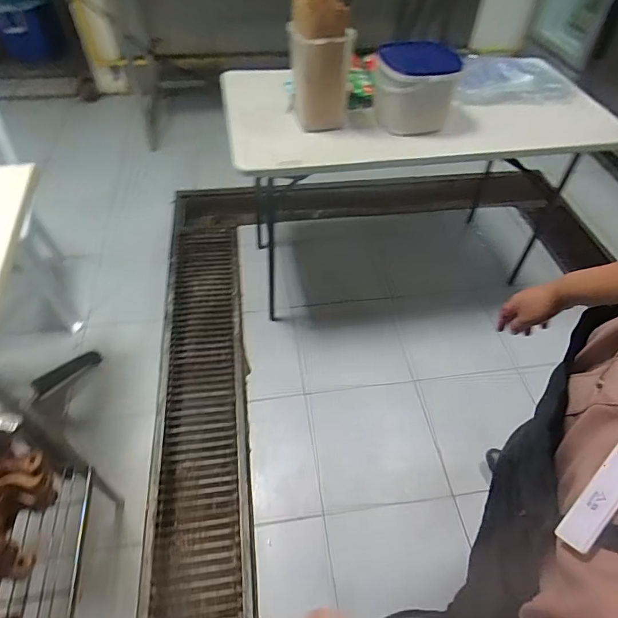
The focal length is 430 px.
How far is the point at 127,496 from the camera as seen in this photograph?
1.32 meters

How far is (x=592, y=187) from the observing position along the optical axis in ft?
5.28

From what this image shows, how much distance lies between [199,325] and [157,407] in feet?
1.22

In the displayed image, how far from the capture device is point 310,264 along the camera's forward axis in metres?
2.12

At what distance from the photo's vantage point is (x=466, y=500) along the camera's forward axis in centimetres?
134.9

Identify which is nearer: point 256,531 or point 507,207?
point 256,531

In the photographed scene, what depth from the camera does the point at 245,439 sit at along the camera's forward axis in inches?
57.92

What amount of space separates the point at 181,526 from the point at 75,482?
380 millimetres

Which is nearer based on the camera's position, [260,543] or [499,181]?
[260,543]

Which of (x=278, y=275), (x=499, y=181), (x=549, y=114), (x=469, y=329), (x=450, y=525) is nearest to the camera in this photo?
(x=450, y=525)

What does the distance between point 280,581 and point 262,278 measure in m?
1.19

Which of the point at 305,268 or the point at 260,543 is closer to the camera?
the point at 260,543

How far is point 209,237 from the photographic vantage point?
82.63 inches

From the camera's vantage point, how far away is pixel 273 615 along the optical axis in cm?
113.7

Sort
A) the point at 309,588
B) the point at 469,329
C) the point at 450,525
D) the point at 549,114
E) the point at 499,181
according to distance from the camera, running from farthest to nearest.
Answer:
the point at 499,181 > the point at 469,329 > the point at 549,114 > the point at 450,525 > the point at 309,588

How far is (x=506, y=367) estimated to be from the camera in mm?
1681

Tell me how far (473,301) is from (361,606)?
1490 millimetres

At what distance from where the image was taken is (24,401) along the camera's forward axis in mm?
1422

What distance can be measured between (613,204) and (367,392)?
120.7 cm

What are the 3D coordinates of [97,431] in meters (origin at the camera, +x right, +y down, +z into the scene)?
(-0.717, 0.416, 1.447)

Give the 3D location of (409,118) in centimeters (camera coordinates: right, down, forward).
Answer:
(29.4, -55.6, 124.3)

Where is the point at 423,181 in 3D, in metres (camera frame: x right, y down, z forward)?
(0.688, -0.763, 2.557)

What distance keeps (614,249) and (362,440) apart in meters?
1.31
